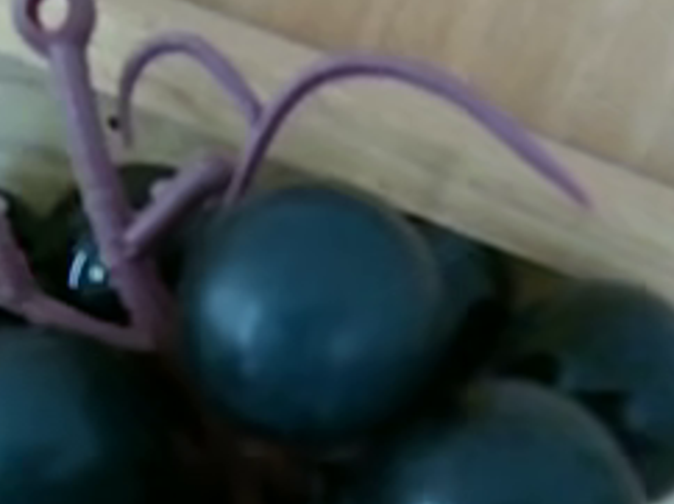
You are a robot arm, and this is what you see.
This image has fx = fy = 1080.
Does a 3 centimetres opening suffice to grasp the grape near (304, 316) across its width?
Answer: Yes.
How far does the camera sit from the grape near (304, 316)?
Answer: 7.3 centimetres.
